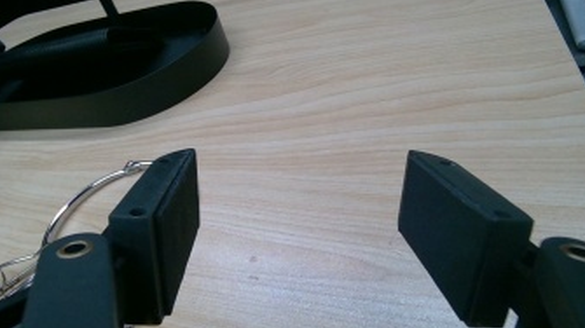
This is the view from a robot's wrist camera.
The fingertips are 0.055 metres off the tabletop.
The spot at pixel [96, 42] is 0.042 metres above the tabletop.
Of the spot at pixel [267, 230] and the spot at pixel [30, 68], the spot at pixel [30, 68] is higher.
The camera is 0.134 metres above the tabletop.
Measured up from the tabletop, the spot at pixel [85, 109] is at 0.019 metres.
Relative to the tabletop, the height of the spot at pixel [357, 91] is 0.000 metres.
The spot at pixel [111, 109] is 0.015 metres above the tabletop.
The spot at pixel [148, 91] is 0.019 metres above the tabletop.
